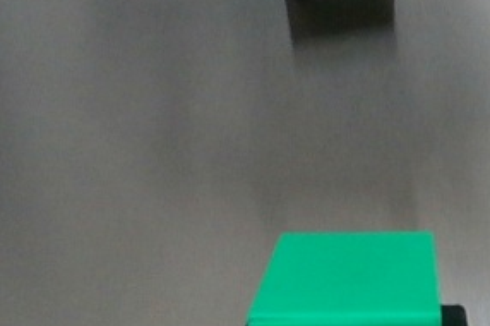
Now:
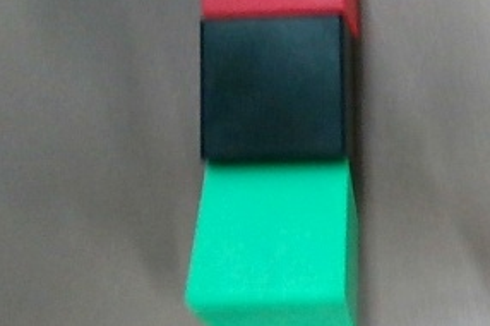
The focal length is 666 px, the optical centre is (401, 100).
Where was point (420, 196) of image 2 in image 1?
[462, 57]
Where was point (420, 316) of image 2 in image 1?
[450, 156]
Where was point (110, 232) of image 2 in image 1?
[199, 55]
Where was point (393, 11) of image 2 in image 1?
out of view
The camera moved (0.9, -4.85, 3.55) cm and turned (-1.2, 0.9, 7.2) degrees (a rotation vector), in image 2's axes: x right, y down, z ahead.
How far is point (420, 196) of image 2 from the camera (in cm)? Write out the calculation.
In image 1: (462, 57)
Lens distortion: small
Corrected for the turn = (462, 57) rotated by (1.2, -0.9, -7.2) degrees = (445, 36)
Parallax in y = 36 - 196 = -160 px
Pixels from centre = 36 - 100 = -64 px
Depth = (focal length × move down - pixels from centre × move ahead) / parallax = (666 × (-4.85) - (-64) × 3.55) / (-160) = (-3230.1 - (-227.2)) / (-160) = -3002.9 / (-160) = 18.8 cm
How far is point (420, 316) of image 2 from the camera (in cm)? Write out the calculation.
In image 1: (450, 156)
Lens distortion: small
Corrected for the turn = (450, 156) rotated by (1.2, -0.9, -7.2) degrees = (445, 136)
Parallax in y = 136 - 316 = -180 px
Pixels from centre = 136 - 100 = 36 px
Depth = (focal length × move down - pixels from centre × move ahead) / parallax = (666 × (-4.85) - 36 × 3.55) / (-180) = (-3230.1 - 127.8) / (-180) = -3357.9 / (-180) = 18.7 cm
